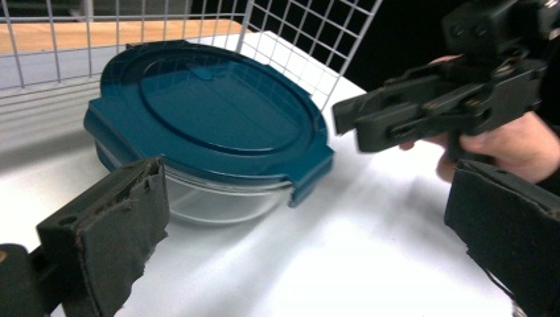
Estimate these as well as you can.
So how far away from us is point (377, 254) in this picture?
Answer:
Approx. 0.251 meters.
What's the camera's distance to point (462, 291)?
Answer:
Approx. 0.255 meters.
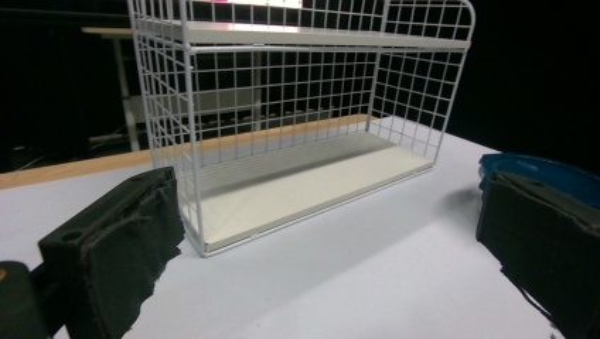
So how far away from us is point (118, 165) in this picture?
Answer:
Approx. 0.455 meters.
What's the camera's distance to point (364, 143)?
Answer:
Approx. 0.556 meters.
